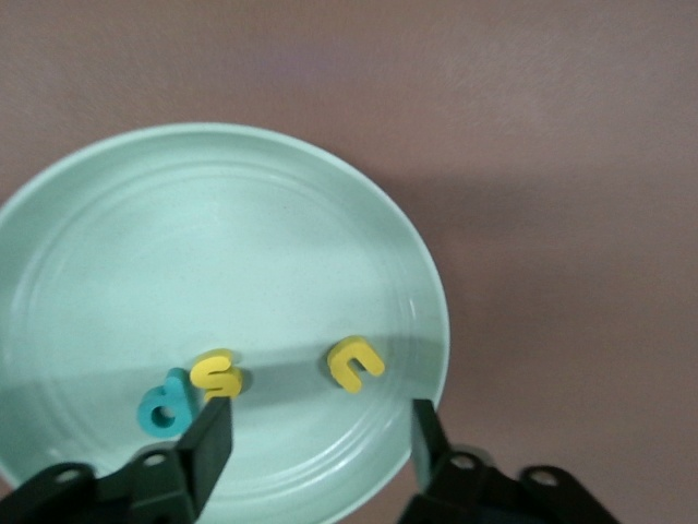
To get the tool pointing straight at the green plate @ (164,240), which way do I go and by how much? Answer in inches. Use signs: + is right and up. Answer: -2.7, 2.6
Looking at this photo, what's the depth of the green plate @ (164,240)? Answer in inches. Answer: 7.1
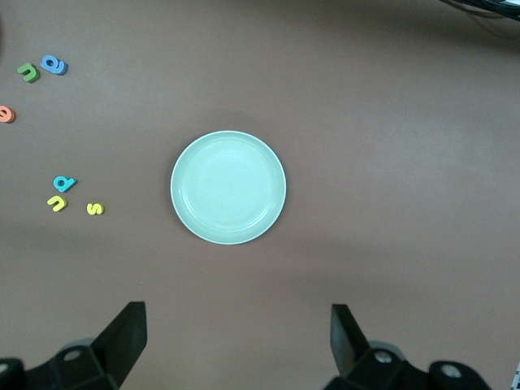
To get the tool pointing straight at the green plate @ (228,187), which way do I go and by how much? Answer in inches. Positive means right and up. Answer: -1.8, 1.1
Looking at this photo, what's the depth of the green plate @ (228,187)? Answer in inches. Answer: 22.2
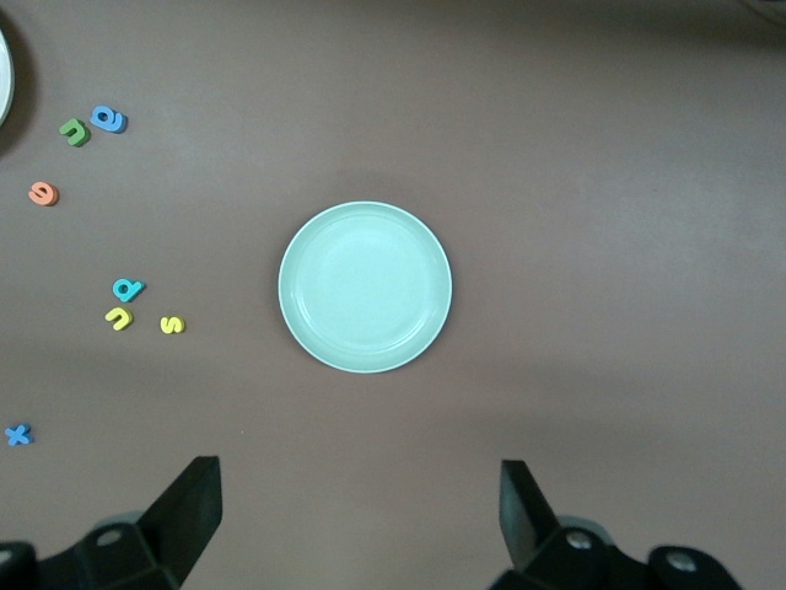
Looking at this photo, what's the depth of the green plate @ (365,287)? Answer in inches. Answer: 22.3
